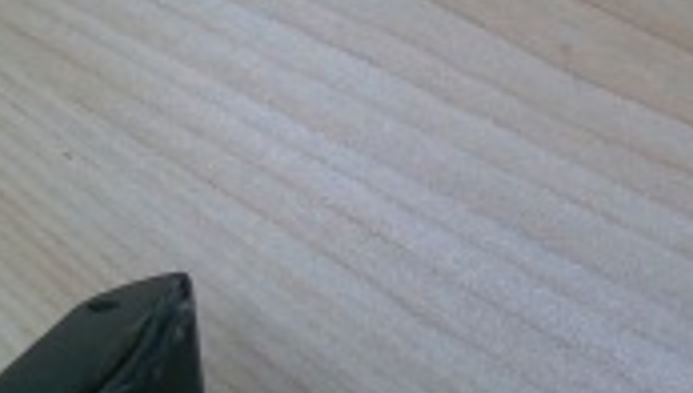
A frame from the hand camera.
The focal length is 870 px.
* **distance from camera to pixel (306, 358):** 11.1 cm
* **pixel (270, 378) range from camera:** 11.0 cm
* **pixel (430, 2) distance from lens:** 14.1 cm
* **pixel (442, 26) distance from viewpoint:** 13.8 cm
* **pixel (374, 374) depth estimate:** 10.9 cm
* **camera range to pixel (382, 134):** 12.8 cm
* **direct distance pixel (442, 26)–pixel (350, 138):** 2.5 cm
* **measured depth of pixel (350, 138):** 12.8 cm
